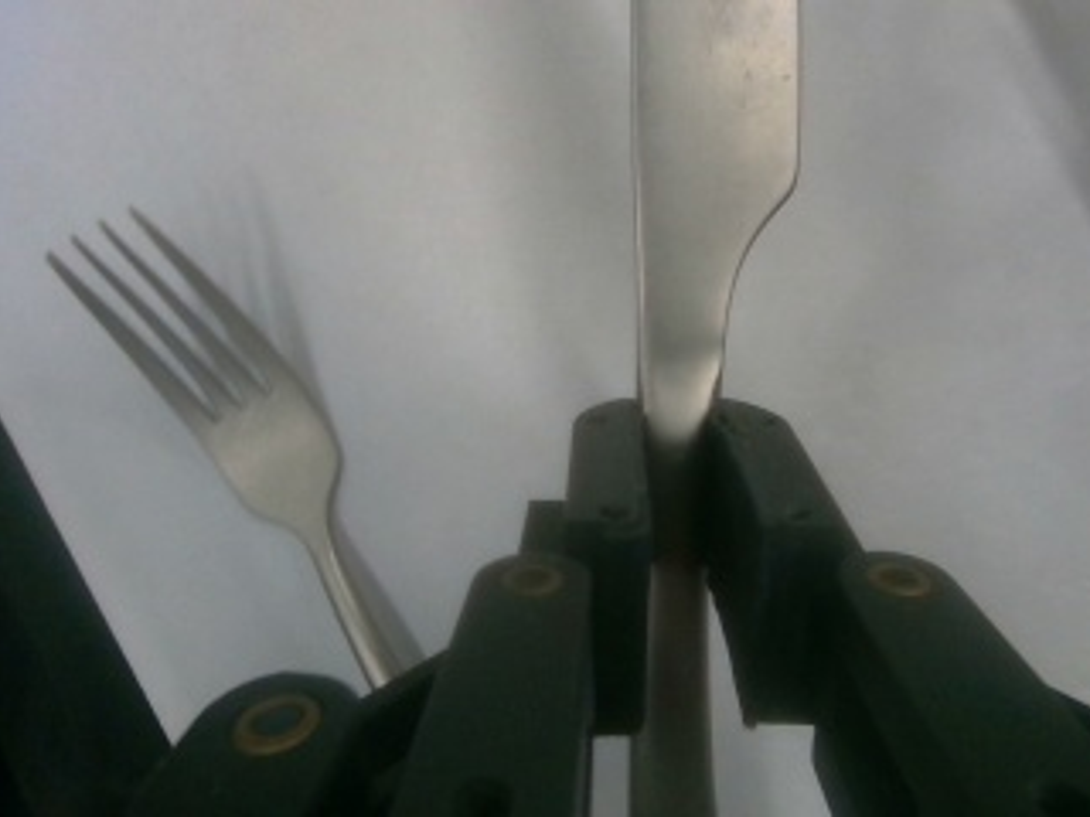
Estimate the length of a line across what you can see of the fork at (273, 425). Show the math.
Actual size: about 2.3 cm
Edges: (218, 468), (307, 399)
Size in pixels = sqrt((307 - 218)^2 + (468 - 399)^2) = 113 px
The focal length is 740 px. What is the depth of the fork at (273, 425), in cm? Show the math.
Distance from the camera = focal length * actual size / size in pixels = 740 * 2.3 / 113 = 15.1 cm
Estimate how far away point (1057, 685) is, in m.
0.15
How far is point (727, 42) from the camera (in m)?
0.08
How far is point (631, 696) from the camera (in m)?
0.07
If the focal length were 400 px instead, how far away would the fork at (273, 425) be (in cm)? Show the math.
Distance from the camera = focal length * actual size / size in pixels = 400 * 2.3 / 113 = 8.1 cm
